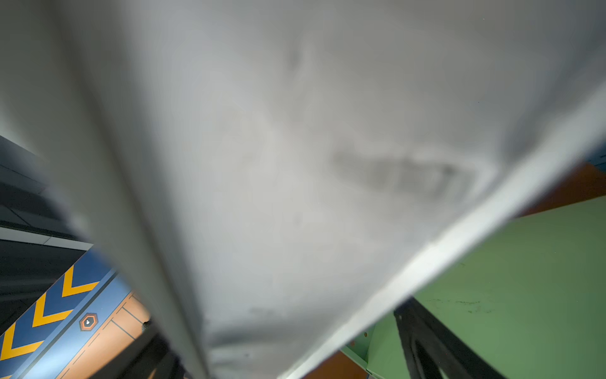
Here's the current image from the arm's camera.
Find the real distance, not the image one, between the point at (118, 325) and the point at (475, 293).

870 mm.

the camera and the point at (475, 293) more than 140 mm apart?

Yes.

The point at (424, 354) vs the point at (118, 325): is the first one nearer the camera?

Yes.

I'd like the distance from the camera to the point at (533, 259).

203 mm.

